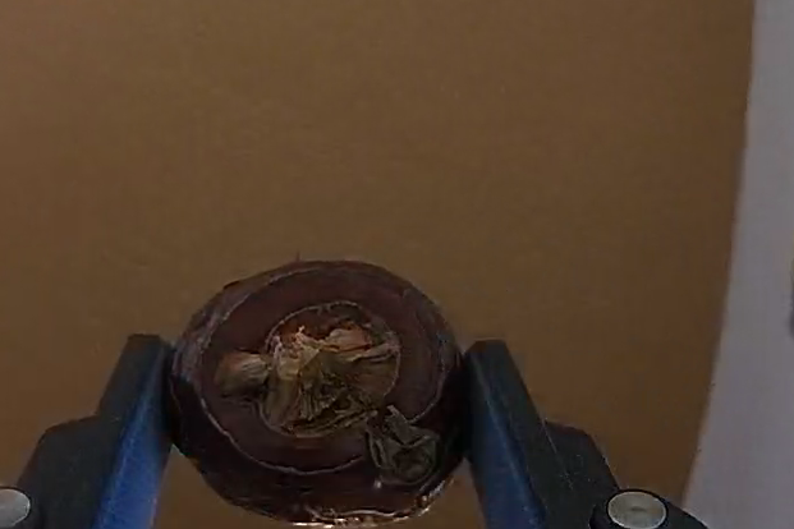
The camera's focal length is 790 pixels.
1. What width must the gripper clear to close on the dark fruit at [311, 385] (cm)? Digits only.
4.1
2. For this image, determine the depth of the dark fruit at [311, 385]. Use cm. Digits only.
10.5
